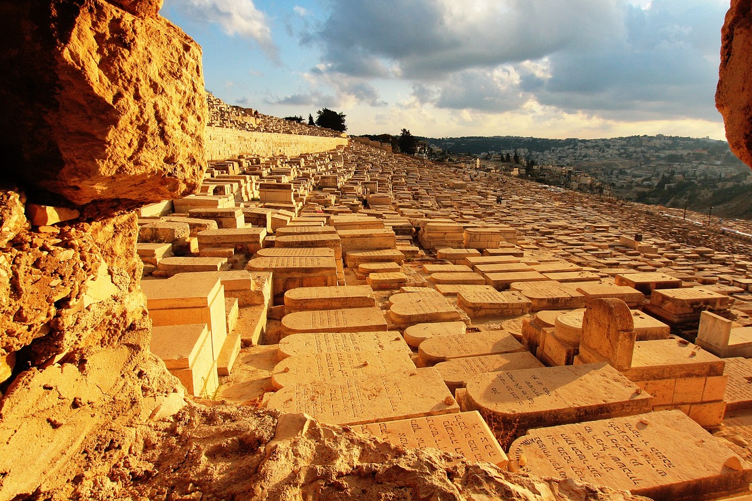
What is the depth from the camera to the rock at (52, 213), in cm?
173.8
